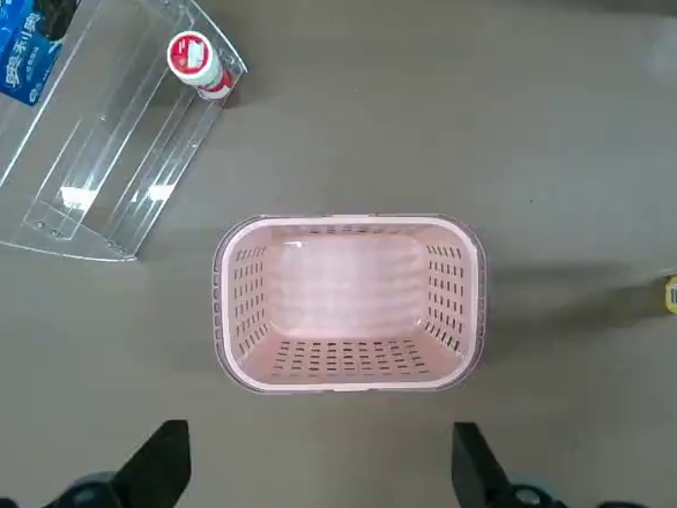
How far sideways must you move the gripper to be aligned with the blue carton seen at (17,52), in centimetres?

Approximately 28.3 cm left.

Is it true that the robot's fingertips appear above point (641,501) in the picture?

Yes.

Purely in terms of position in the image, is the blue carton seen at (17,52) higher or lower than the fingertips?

The blue carton seen at (17,52) is higher in the image.

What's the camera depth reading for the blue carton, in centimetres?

I'd say 38.7 cm.

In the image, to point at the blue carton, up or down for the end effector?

Looks like up.

